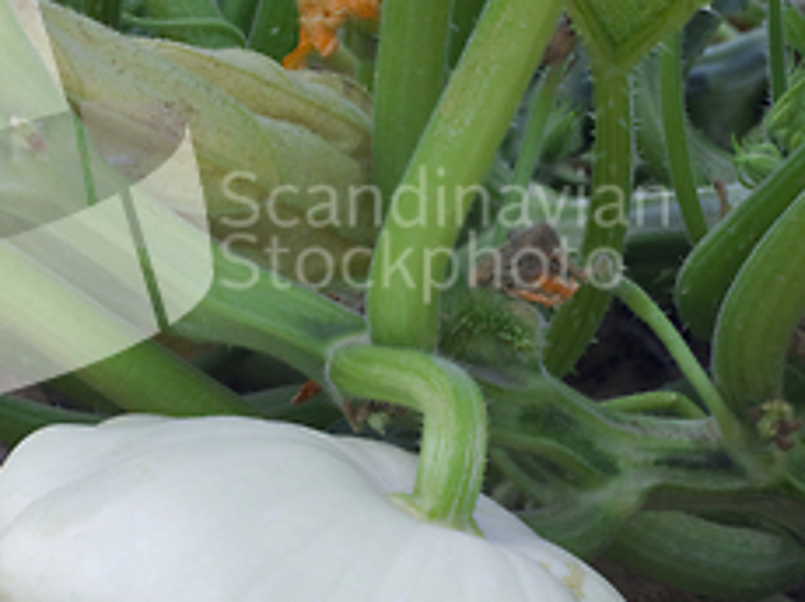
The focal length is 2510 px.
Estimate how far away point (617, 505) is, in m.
0.642
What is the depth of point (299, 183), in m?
0.658
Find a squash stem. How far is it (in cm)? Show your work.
Position in the image: (439, 421)
Endpoints: (369, 344), (474, 512)
Apparent span = √((474 − 369)² + (512 − 344)²) = 198 px
Real span ≈ 4.4 cm
Distance from the camera = focal length × real span ÷ apparent span = 2510 × 4.4 ÷ 198 = 55.8 cm
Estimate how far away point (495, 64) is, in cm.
58.8
